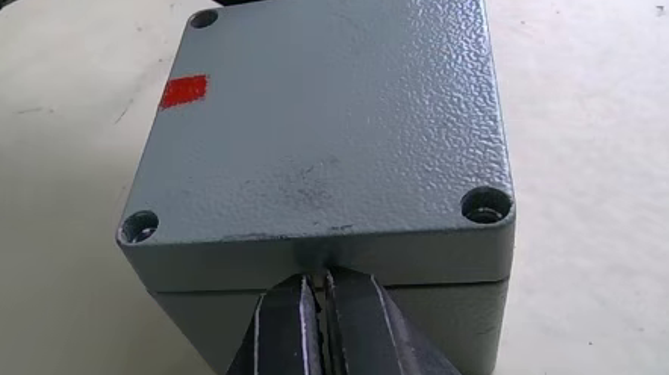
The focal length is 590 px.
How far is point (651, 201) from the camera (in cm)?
15.4
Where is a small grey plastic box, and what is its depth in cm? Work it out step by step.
Pixel: (327, 133)
Endpoints: (138, 169), (508, 176)
Apparent span = √((508 - 138)² + (176 - 169)²) = 370 px
True span ≈ 6.7 cm
Distance from the camera = focal length · true span / apparent span = 590 · 6.7 / 370 = 10.7 cm
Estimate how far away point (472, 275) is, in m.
0.097
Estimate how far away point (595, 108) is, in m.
0.178
